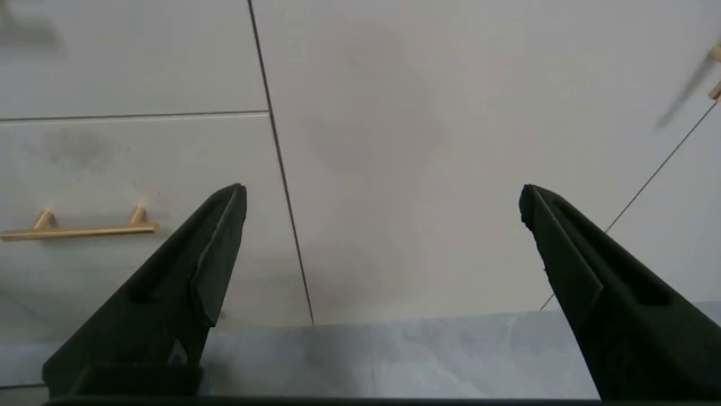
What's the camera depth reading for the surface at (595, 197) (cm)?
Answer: 45.0
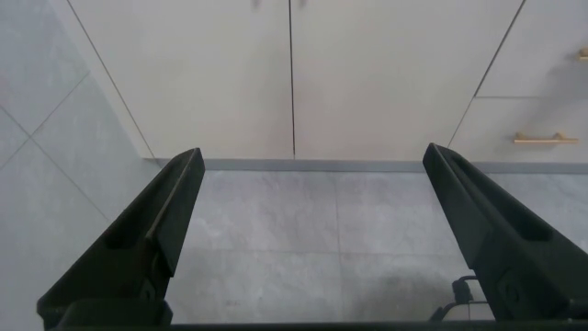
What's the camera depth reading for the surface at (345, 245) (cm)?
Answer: 83.1
